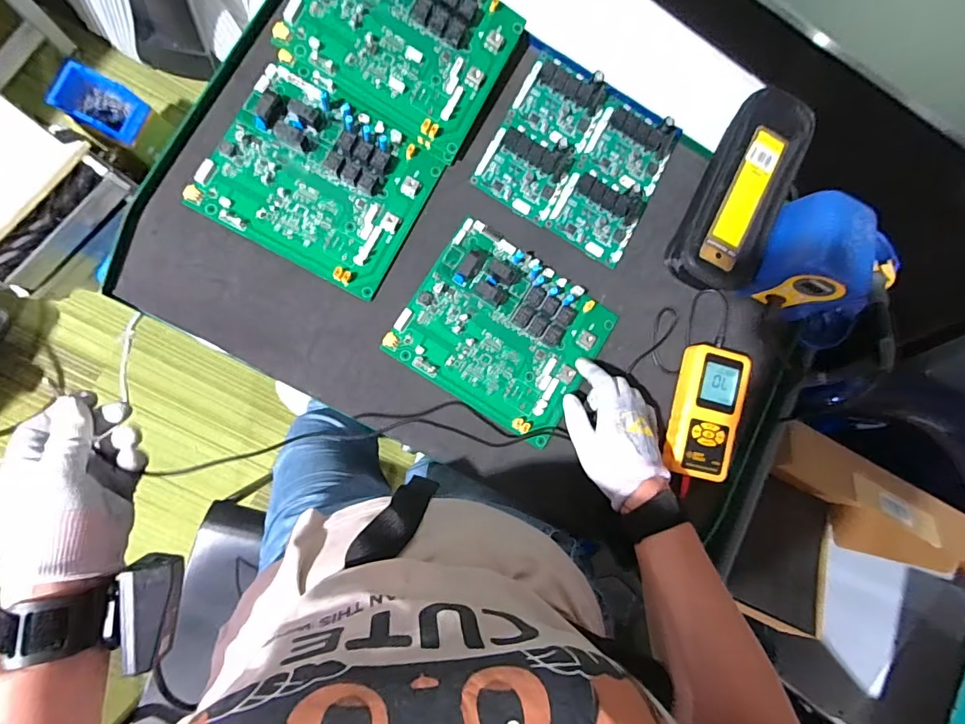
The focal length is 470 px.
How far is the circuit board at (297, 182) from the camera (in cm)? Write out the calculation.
Edges: (226, 128), (408, 232)
Actual span ≈ 21.2 cm
Apparent span = sqrt((408 - 226)^2 + (232 - 128)^2) = 210 px
Distance from the camera = focal length * actual span / apparent span = 470 * 21.2 / 210 = 47.4 cm
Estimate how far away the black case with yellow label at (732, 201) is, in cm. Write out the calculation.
Edges: (791, 95), (697, 289)
Actual span ≈ 24.2 cm
Apparent span = sqrt((791 - 697)^2 + (289 - 95)^2) = 216 px
Distance from the camera = focal length * actual span / apparent span = 470 * 24.2 / 216 = 52.7 cm
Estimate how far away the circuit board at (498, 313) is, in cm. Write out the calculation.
Edges: (421, 282), (580, 382)
Actual span ≈ 19.8 cm
Apparent span = sqrt((580 - 421)^2 + (382 - 282)^2) = 188 px
Distance from the camera = focal length * actual span / apparent span = 470 * 19.8 / 188 = 49.5 cm
